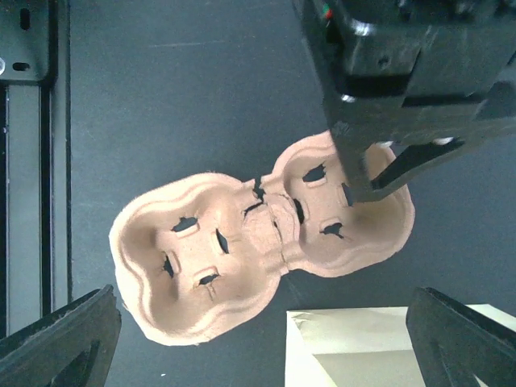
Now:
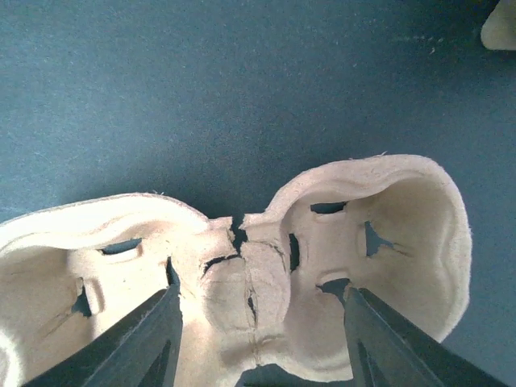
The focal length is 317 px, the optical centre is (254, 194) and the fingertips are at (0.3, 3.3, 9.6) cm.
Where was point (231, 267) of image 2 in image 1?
[260, 209]
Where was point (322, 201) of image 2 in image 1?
[306, 168]
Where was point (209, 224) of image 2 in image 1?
[242, 185]
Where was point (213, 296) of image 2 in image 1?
[252, 228]
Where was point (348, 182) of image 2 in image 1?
[316, 148]
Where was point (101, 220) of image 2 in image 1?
[184, 191]
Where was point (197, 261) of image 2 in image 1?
[238, 212]
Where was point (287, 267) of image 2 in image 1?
[293, 206]
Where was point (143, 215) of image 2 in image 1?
[205, 185]
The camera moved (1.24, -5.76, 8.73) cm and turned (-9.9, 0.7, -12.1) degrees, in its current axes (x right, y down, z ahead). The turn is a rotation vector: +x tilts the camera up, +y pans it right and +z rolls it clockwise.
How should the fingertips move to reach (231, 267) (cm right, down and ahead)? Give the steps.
Same point in image 1: (260, 209)
Lens distortion: small
With the camera's turn undone = (260, 209) rotated by (9.9, -0.7, 12.1) degrees = (259, 155)
Shift in y = 155 - 267 = -112 px
Pixels from centre = 155 - 194 = -39 px
Depth = (focal length * move down - pixels from centre * move ahead) / shift = (317 * (-5.76) - (-39) * 8.73) / (-112) = (-1825.92 - (-340.47)) / (-112) = -1485.45 / (-112) = 13.3 cm
Right of the camera = (x - centre x) * depth / focal length = (231 - 254) * 13.3 / 317 = -1.0 cm
Down from the camera = (y - centre y) * depth / focal length = (267 - 194) * 13.3 / 317 = 3.1 cm
From the fingertips = (right, down, depth) - fingertips = (-1.0, 3.1, 13.3) - (0.3, 3.3, 9.6) = (-1.3, -0.2, 3.7) cm
Would the fingertips close on that exact spot? no
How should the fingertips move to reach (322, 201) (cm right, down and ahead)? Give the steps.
Same point in image 1: (306, 168)
Lens distortion: small
With the camera's turn undone = (306, 168) rotated by (9.9, -0.7, 12.1) degrees = (314, 124)
Shift in y = 124 - 201 = -77 px
Pixels from centre = 124 - 194 = -70 px
Depth = (focal length * move down - pixels from centre * move ahead) / shift = (317 * (-5.76) - (-70) * 8.73) / (-77) = (-1825.92 - (-611.1)) / (-77) = -1214.82 / (-77) = 15.8 cm
Right of the camera = (x - centre x) * depth / focal length = (322 - 254) * 15.8 / 317 = 3.4 cm
Down from the camera = (y - centre y) * depth / focal length = (201 - 194) * 15.8 / 317 = 0.3 cm
From the fingertips = (right, down, depth) - fingertips = (3.4, 0.3, 15.8) - (0.3, 3.3, 9.6) = (3.1, -3.0, 6.2) cm
Would the fingertips close on that exact spot? no
